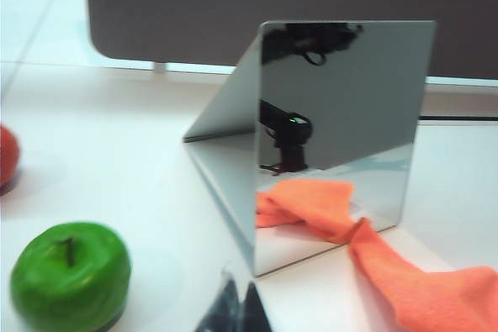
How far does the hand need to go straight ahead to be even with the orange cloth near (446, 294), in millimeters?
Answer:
Approx. 158 mm.
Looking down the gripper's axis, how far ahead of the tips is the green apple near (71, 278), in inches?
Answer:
Roughly 4.6 in.
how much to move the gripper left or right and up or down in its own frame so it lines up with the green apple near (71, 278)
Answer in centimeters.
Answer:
In gripper coordinates, pointing the fingers straight at the green apple near (71, 278) calls for a shift of 13.1 cm left and 12.7 cm down.
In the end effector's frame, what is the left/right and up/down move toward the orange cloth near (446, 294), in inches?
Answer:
Move the gripper 5.9 in right and 7.4 in down.
